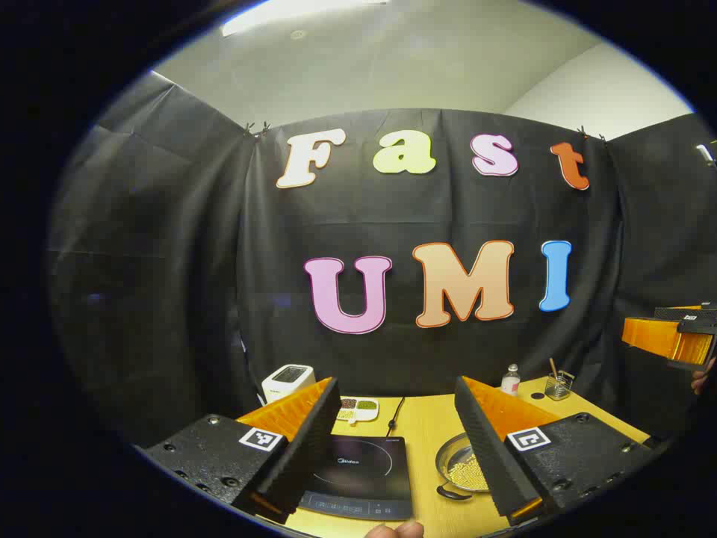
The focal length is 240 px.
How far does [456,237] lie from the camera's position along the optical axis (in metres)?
0.728

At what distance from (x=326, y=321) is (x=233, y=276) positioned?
1.481 ft

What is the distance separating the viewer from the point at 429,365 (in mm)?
740

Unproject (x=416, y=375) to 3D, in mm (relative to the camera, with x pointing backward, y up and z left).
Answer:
(-748, -428, -191)

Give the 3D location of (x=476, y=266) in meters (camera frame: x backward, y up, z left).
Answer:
(-0.705, 0.011, -0.381)

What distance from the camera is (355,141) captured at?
82.8 centimetres

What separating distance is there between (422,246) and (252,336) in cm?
76.3

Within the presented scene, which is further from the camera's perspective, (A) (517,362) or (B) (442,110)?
(B) (442,110)

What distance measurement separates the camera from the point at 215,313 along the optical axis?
797 mm

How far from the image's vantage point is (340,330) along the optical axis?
2.648ft

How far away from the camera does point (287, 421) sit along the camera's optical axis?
8.8 cm

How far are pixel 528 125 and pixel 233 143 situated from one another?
1366 millimetres

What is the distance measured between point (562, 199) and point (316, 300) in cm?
105.6

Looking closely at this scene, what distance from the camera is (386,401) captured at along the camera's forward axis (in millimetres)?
737

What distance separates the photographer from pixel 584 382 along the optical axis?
0.501 meters

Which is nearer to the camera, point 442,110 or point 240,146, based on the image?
point 442,110

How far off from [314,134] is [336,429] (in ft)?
4.100

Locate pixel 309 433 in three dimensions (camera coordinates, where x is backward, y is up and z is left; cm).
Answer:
(-8.1, -8.2, 2.6)

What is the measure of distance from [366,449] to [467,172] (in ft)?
3.361

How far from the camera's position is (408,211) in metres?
0.768
